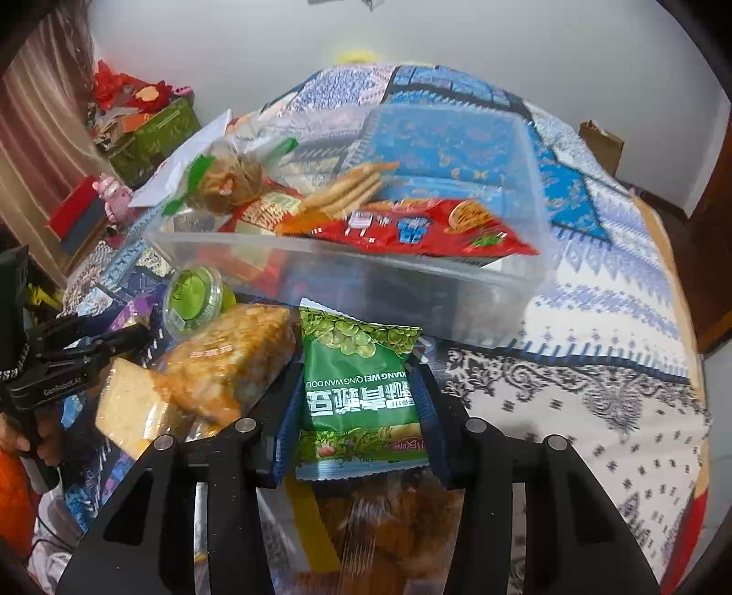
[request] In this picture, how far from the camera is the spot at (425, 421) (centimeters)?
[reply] 8.8 cm
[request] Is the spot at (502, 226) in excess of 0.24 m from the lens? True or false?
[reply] false
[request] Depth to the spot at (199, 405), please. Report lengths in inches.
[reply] 4.3 in
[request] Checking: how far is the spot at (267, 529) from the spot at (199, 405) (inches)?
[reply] 2.5 in
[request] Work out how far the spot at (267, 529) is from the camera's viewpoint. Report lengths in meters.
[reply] 0.074 m
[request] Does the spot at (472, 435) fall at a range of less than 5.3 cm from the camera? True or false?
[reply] false
